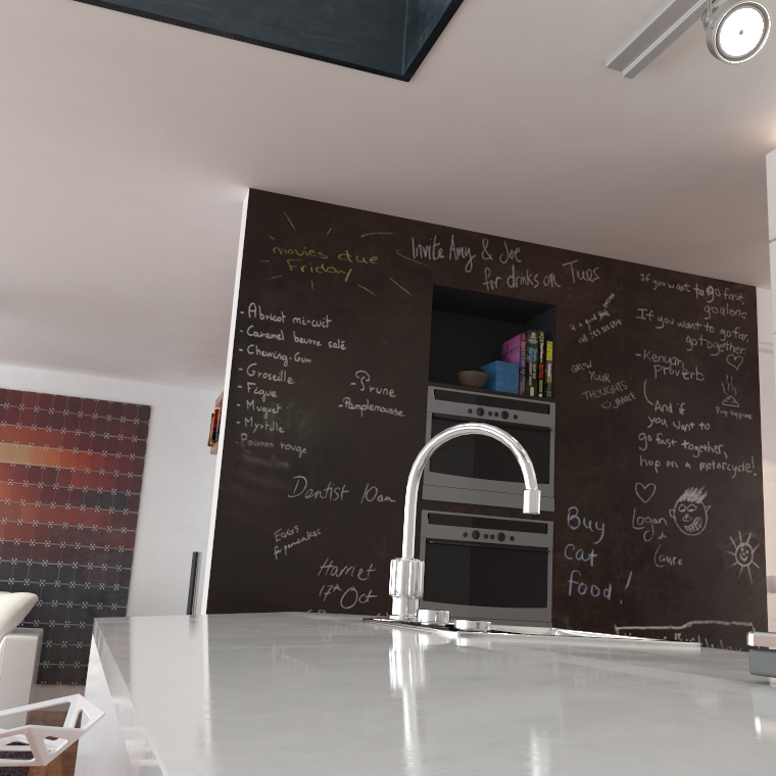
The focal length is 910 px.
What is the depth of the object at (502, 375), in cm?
390.7
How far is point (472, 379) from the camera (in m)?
3.788
